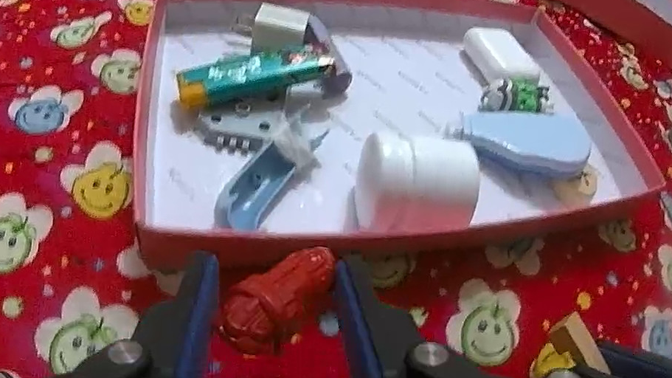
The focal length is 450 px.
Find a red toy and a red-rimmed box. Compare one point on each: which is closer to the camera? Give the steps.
Red toy: at (263, 308), depth ≈ 11.1 cm
Red-rimmed box: at (399, 38), depth ≈ 29.0 cm
Compare the depths: 11.1 < 29.0
Closer to the camera: red toy
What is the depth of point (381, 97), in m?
0.247
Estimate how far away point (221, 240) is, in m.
0.148
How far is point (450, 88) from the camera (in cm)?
26.1
